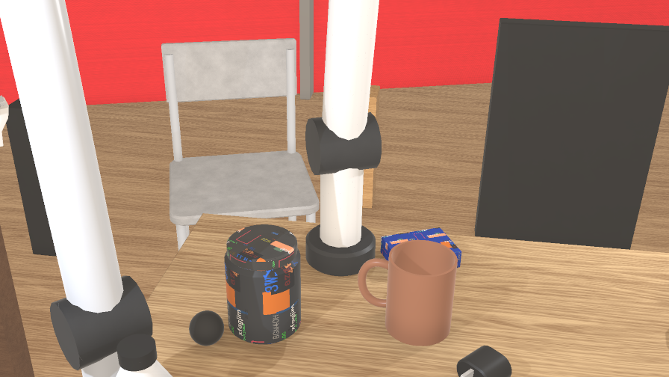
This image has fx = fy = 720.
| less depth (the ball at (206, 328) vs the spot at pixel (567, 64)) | ball at (206, 328) |
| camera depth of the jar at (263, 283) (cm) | 78.3 |
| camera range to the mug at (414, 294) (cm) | 79.9 |
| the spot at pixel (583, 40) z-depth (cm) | 244.1 |
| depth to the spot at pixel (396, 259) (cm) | 84.9 |
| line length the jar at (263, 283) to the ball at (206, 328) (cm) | 8.6 |
